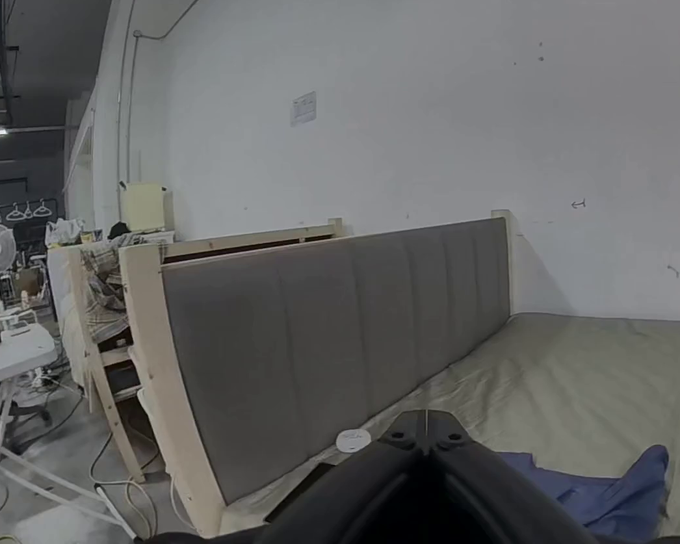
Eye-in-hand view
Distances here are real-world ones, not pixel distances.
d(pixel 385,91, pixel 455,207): 642 millimetres
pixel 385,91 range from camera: 1545 millimetres
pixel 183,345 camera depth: 449 millimetres
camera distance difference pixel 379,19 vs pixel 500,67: 358 millimetres
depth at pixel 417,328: 793 millimetres
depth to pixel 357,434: 621 millimetres
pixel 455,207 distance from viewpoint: 1398 millimetres
